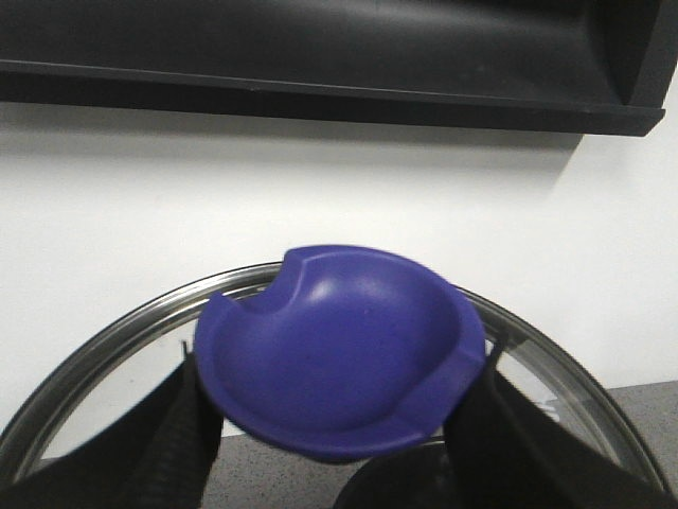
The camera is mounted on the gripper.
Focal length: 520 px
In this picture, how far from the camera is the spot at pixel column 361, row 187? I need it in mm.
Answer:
440
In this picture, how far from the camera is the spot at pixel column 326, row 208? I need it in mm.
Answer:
437
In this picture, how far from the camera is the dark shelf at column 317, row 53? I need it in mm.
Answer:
346
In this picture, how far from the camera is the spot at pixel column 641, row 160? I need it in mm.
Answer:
515
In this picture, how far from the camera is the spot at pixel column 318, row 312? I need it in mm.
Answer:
124
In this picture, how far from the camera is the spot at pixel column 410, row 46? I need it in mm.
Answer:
369
